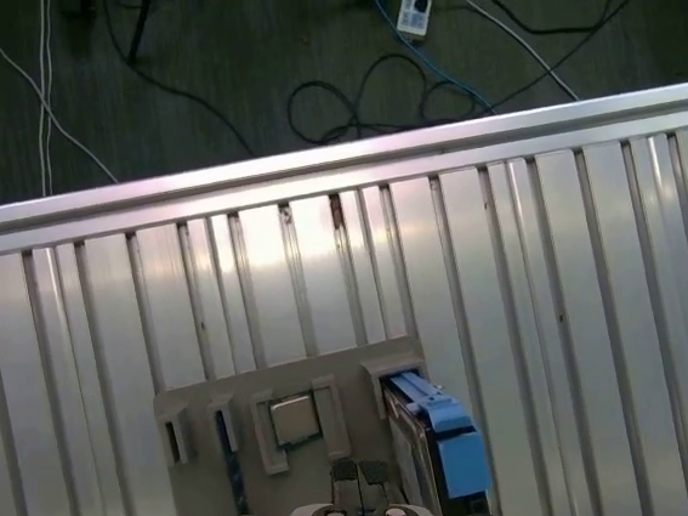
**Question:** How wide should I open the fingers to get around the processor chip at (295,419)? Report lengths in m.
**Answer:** Approx. 0.031 m.

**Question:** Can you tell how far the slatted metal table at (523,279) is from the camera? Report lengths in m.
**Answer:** Approx. 0.381 m.

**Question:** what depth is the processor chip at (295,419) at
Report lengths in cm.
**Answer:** Approx. 35.4 cm.

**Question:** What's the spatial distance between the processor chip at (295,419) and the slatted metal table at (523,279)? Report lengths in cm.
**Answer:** Approx. 20.9 cm.

